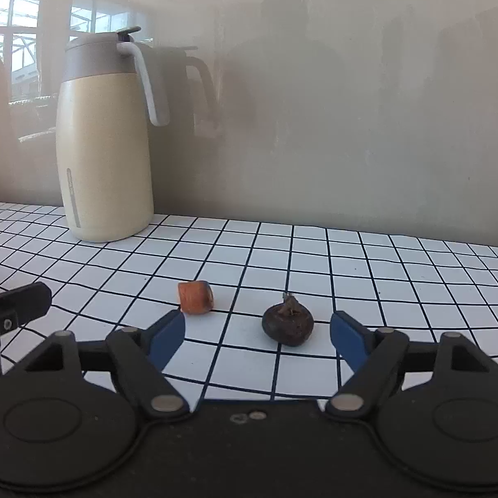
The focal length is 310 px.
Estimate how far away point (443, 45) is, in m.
0.31
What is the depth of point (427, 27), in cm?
30.3
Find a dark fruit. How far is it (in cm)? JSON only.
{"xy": [287, 323], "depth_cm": 22.9}
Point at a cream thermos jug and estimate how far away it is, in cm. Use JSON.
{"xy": [102, 152], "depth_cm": 32.1}
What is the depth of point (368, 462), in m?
0.04
